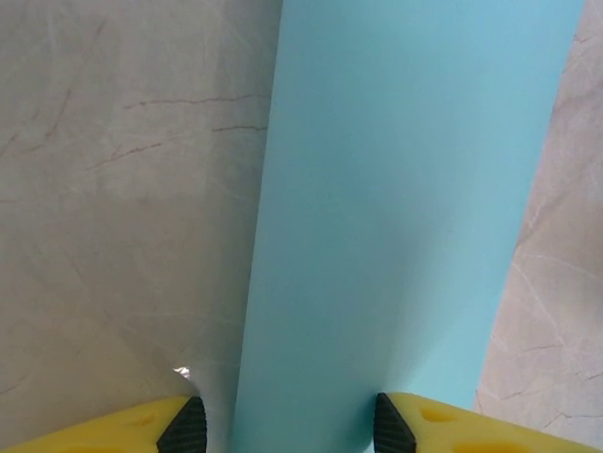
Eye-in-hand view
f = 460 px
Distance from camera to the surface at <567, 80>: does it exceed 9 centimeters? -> yes
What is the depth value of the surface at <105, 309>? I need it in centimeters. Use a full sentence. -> The surface at <105, 309> sits 7.5 centimeters from the camera.
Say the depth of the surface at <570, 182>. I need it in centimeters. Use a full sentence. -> Seen from the camera, the surface at <570, 182> lies at a depth of 13.7 centimeters.
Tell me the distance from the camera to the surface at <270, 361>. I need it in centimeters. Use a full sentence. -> The estimated depth of the surface at <270, 361> from the camera is 9.2 centimeters.
